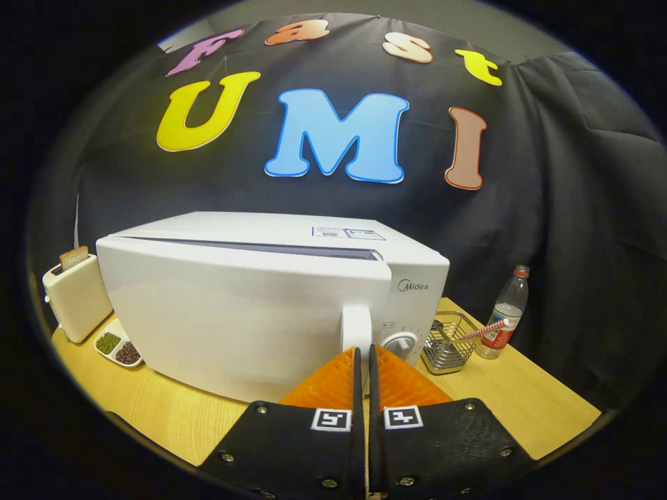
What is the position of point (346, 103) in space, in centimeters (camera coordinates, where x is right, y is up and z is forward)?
(1.7, 43.4, 46.8)

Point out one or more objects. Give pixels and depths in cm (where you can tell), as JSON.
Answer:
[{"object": "cream toaster", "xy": [77, 295]}, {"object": "clear plastic bottle", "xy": [506, 312]}, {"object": "small white divided dish", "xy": [117, 346]}, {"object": "wooden counter", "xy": [530, 403]}, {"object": "microwave", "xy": [259, 305], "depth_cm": 15.2}, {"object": "round dial", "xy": [401, 344], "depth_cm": 20.2}]

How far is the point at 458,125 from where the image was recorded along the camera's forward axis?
18.96 inches

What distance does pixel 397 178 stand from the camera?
52.2 centimetres

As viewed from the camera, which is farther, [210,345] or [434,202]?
[434,202]

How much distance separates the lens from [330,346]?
16.0 centimetres

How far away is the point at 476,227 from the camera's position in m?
0.552

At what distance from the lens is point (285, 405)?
69 millimetres

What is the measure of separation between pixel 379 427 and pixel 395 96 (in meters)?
0.699

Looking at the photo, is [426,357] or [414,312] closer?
[414,312]

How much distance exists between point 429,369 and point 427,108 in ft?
2.322

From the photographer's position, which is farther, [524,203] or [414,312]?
[524,203]

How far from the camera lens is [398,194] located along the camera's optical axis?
1.750ft

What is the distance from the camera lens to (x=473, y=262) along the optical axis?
574 millimetres

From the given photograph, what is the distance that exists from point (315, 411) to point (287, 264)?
0.104 metres

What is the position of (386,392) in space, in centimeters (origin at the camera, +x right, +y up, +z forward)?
(2.2, -7.6, 8.3)

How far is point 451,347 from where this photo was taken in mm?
297

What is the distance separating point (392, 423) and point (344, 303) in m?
0.100
